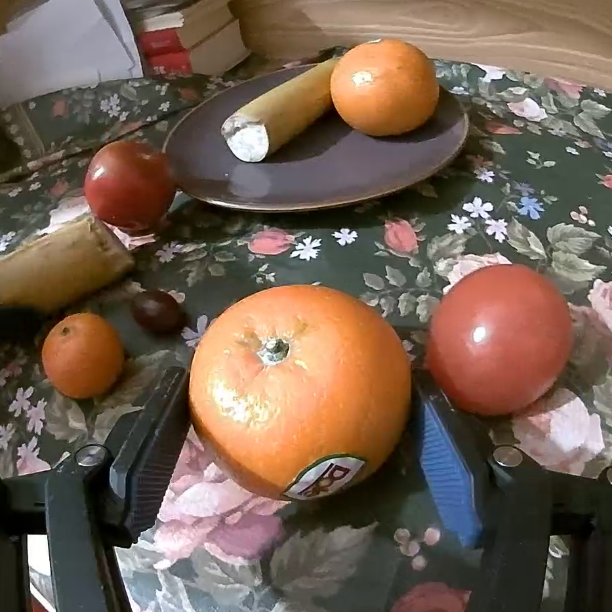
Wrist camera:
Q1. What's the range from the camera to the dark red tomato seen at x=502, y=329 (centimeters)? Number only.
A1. 9.8

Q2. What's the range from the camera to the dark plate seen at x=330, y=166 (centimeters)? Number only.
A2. 22.7

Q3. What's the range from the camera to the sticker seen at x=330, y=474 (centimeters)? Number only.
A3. 8.6

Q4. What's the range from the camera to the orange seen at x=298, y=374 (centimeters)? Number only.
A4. 9.0

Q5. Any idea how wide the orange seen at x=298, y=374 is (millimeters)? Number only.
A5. 55

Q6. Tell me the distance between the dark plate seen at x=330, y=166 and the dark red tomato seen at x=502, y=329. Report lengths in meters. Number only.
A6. 0.155

